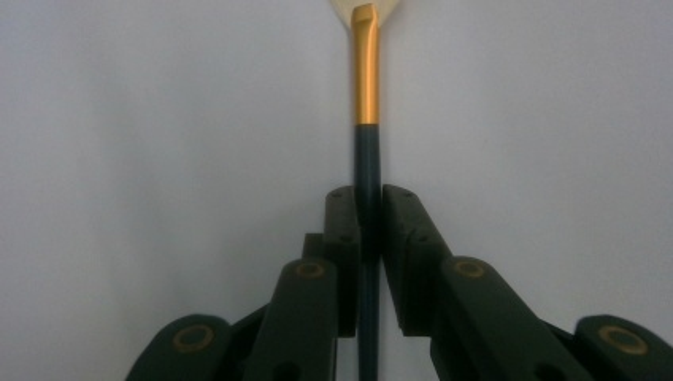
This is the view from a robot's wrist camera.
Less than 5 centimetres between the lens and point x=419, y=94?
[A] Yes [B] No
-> [B] No
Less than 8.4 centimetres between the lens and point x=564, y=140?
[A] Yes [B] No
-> [B] No
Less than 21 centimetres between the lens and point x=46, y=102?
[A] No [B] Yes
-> [B] Yes
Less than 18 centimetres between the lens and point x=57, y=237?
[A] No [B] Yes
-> [B] Yes
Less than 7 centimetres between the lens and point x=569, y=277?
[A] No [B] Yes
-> [A] No
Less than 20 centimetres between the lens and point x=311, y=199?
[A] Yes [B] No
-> [A] Yes
